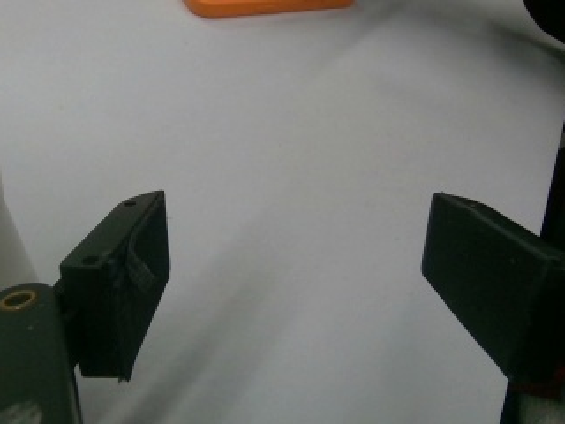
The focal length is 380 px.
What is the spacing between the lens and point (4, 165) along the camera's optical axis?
16.9 centimetres

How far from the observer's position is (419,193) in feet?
0.743

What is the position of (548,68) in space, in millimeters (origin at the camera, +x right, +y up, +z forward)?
(233, 127, 351)

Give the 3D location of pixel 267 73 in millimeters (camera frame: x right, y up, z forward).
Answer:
(-10, 93, 256)

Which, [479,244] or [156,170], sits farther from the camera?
[156,170]

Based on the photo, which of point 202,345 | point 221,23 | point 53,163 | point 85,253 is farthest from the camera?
point 221,23

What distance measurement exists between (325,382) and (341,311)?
0.103 feet

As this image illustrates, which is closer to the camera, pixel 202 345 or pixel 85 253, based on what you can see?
pixel 85 253

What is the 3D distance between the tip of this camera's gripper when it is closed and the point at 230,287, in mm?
61

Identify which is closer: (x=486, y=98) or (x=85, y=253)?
(x=85, y=253)

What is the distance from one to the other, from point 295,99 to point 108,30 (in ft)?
0.426

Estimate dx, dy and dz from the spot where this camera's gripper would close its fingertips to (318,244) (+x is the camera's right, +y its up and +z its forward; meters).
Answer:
(0.015, -0.008, 0.074)

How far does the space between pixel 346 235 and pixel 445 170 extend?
9.1cm

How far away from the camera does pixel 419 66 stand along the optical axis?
306 mm

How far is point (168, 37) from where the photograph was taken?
0.827 feet

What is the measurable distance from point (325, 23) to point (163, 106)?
6.58 inches

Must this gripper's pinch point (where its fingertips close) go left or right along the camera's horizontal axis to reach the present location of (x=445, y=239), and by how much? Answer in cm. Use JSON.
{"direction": "right", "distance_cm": 3.9}

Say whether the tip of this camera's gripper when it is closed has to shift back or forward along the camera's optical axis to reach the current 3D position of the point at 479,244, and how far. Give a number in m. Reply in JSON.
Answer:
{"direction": "back", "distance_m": 0.027}

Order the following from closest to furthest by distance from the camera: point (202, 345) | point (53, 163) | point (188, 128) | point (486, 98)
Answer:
1. point (202, 345)
2. point (53, 163)
3. point (188, 128)
4. point (486, 98)

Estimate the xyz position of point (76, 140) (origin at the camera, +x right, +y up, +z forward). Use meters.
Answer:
(-0.104, 0.036, 0.187)

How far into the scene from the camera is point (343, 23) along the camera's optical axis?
31.7 centimetres

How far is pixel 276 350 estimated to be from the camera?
0.154 metres

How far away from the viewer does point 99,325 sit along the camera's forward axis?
6.9 centimetres

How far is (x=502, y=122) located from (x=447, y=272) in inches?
9.37

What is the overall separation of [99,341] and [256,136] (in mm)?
165

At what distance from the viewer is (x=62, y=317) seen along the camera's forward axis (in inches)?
2.56

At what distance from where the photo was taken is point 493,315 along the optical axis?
8.3 centimetres
